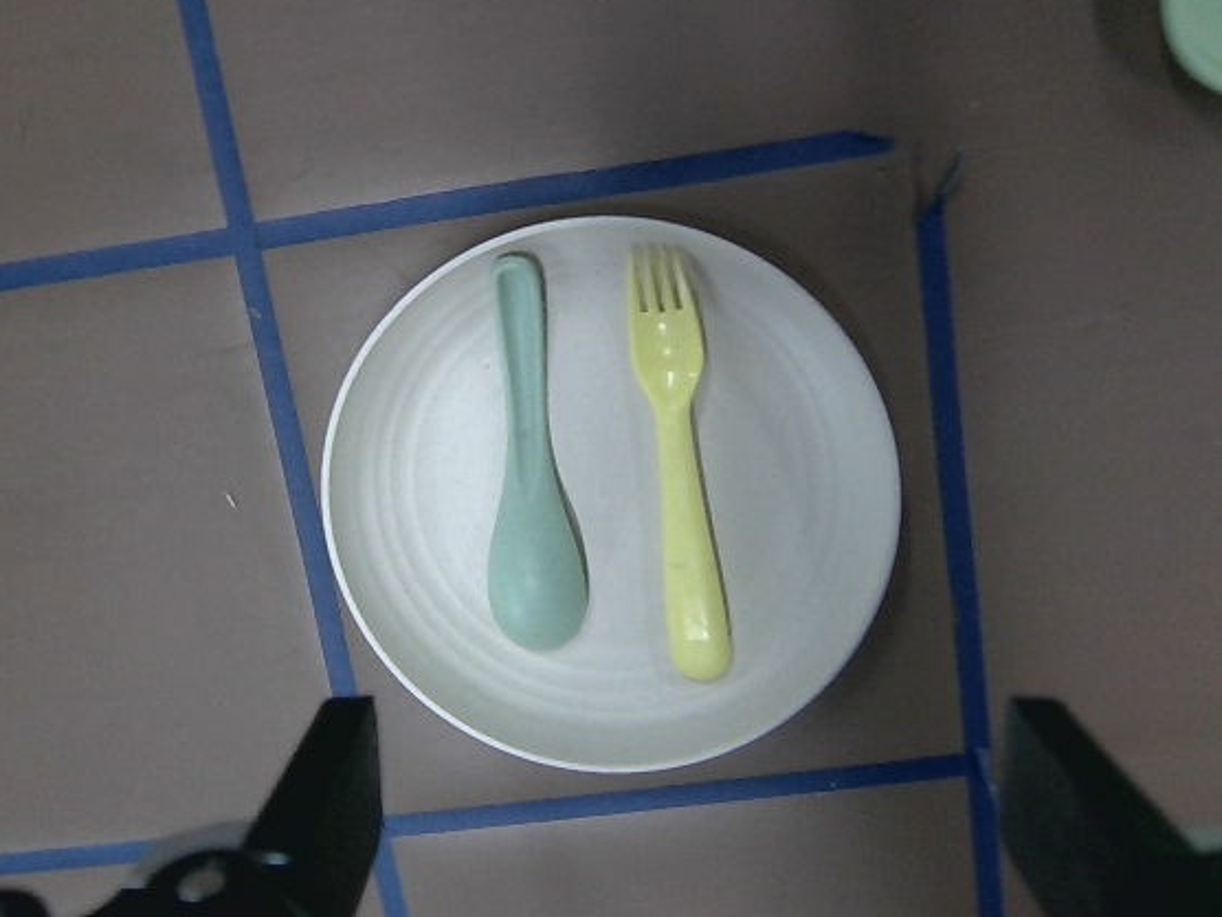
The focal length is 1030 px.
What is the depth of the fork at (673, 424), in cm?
38.5
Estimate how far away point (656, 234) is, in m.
0.362
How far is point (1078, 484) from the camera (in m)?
0.378
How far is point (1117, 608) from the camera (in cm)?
38.8
